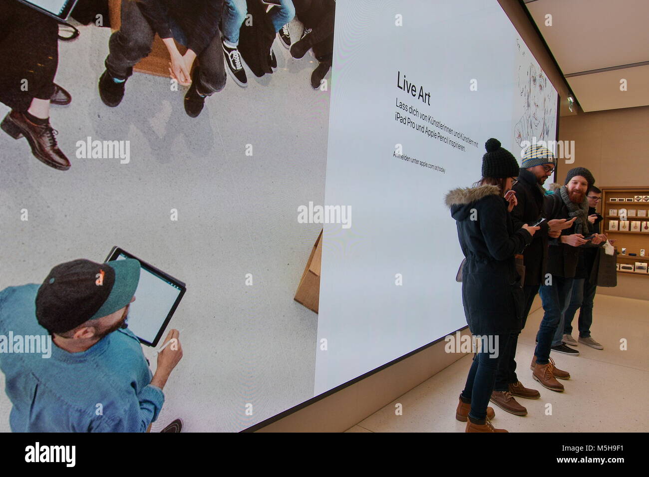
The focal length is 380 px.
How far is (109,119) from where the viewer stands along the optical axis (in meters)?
1.06

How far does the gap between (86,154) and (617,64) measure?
768 centimetres

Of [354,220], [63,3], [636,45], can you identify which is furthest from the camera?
[636,45]

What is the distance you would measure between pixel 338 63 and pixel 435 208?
127 centimetres

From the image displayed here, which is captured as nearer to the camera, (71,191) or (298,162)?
(71,191)

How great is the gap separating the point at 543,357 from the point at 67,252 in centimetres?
311

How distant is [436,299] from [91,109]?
2.40 m

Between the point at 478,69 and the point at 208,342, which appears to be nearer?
the point at 208,342

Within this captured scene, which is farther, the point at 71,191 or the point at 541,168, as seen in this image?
the point at 541,168

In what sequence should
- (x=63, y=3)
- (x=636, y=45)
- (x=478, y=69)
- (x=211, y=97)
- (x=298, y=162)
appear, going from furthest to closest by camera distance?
(x=636, y=45), (x=478, y=69), (x=298, y=162), (x=211, y=97), (x=63, y=3)

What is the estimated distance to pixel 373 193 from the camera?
81.1 inches

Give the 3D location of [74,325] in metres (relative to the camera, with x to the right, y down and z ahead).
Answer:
(-0.65, 0.23, 1.00)

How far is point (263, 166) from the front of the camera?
4.91 ft

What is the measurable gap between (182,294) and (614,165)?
928cm

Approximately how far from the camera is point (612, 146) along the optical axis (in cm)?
787

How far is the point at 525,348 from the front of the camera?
12.5 feet

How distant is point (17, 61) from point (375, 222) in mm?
1594

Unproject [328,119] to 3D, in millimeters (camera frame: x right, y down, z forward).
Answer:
(20, -550, 1775)

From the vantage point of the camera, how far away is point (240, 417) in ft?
4.71

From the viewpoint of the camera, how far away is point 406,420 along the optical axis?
2.21m

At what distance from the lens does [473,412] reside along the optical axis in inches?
77.4

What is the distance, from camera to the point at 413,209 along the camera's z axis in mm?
2420

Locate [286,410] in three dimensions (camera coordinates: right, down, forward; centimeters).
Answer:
(-16, 73, 163)
